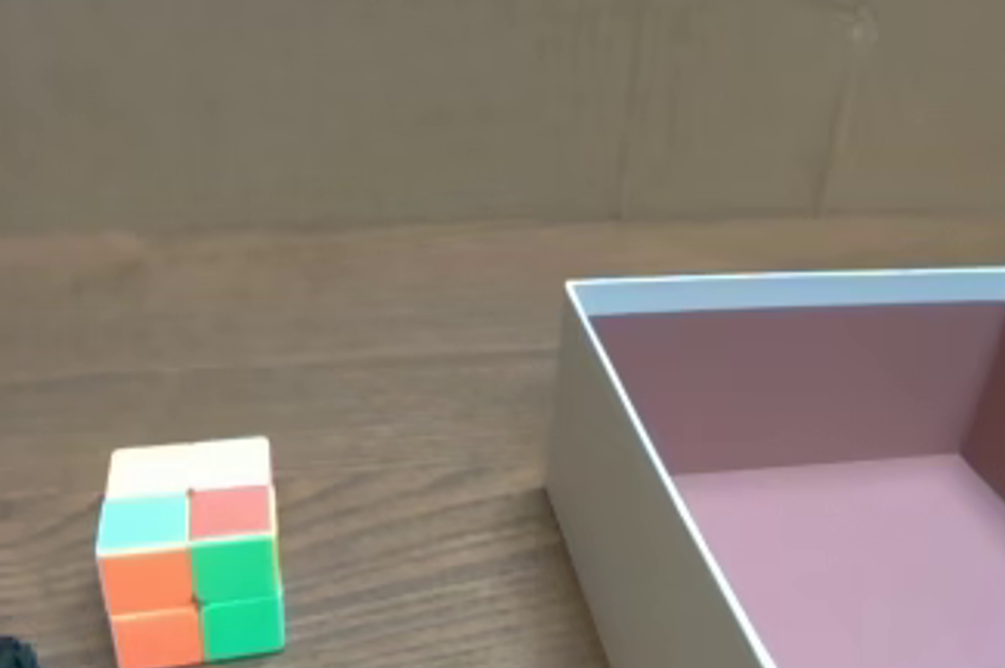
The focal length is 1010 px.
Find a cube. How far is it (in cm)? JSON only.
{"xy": [183, 552], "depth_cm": 28.4}
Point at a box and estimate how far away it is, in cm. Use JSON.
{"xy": [898, 490], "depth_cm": 41.5}
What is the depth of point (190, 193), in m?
0.58
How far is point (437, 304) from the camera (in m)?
0.53
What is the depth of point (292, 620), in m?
0.33
